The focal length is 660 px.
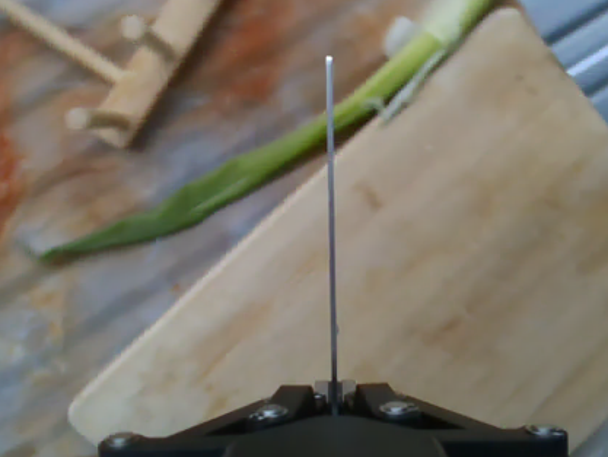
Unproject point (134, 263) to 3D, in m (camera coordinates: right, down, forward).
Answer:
(-0.095, 0.020, 0.378)

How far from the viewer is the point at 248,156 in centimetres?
37.5

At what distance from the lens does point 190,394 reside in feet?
1.226

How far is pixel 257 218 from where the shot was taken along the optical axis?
0.380 meters

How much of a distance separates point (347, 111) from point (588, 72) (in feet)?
0.498

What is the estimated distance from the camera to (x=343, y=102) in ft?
1.200

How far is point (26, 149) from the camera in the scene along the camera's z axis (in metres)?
0.365

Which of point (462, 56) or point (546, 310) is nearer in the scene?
point (462, 56)

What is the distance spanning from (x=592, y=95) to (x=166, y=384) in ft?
0.987

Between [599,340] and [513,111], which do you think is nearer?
[513,111]

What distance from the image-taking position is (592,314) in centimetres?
39.0

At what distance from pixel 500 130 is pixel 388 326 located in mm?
129

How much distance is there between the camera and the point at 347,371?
14.95 inches

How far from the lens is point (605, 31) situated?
38.5cm

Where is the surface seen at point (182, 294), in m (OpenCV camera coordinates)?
(-0.069, 0.037, 0.383)

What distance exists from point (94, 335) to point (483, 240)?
0.228 m

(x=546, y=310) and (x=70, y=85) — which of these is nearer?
(x=70, y=85)

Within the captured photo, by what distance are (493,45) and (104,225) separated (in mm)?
239

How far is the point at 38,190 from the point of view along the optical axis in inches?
14.51

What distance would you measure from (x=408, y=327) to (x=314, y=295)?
0.193 ft

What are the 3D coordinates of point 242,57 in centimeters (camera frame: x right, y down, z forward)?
(-3.4, -9.5, 36.8)
